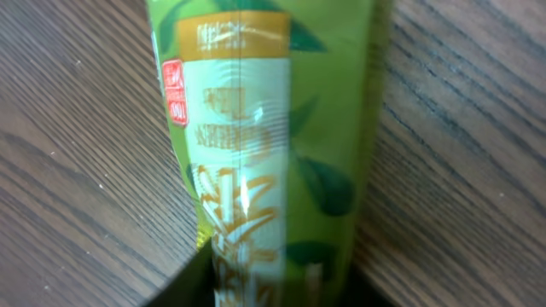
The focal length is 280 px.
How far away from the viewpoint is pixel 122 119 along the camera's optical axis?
128 millimetres

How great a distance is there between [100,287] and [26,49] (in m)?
0.130

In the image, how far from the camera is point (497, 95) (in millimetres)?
86

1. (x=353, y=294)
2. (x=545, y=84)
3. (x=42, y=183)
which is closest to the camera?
(x=353, y=294)

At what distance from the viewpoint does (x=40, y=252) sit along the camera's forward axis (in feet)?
0.528

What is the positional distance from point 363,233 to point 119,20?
0.135 meters

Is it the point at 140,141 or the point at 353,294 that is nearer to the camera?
the point at 353,294

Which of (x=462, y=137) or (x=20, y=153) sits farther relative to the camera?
(x=20, y=153)

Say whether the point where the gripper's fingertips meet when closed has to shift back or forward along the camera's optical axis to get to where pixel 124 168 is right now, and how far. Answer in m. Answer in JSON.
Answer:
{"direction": "forward", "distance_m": 0.038}

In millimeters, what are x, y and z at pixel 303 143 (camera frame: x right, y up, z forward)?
(7, 2, 61)

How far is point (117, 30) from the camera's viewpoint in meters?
0.120

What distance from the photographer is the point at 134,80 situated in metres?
0.122

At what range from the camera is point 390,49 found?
3.63 inches

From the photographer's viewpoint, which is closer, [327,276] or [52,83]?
[327,276]

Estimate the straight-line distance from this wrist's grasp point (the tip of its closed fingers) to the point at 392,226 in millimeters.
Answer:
47

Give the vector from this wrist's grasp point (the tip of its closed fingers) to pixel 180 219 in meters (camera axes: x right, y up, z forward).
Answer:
(-0.042, 0.003, 0.034)

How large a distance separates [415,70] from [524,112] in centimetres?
3.5

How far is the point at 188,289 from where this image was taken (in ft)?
0.201

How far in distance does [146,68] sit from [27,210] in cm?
11.7

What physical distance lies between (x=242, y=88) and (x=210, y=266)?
0.048m

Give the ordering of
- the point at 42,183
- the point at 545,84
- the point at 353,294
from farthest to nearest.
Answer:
the point at 42,183 → the point at 545,84 → the point at 353,294

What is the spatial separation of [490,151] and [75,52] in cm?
17.4

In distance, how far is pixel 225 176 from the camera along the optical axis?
0.064 metres

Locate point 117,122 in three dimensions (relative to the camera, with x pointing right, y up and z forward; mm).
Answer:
(-72, 14, 129)

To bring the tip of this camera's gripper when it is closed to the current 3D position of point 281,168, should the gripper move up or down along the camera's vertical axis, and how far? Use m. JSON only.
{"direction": "up", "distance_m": 0.031}

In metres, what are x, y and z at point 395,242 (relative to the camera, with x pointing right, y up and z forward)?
(0.047, -0.034, 0.103)

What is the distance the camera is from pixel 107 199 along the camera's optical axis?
139mm
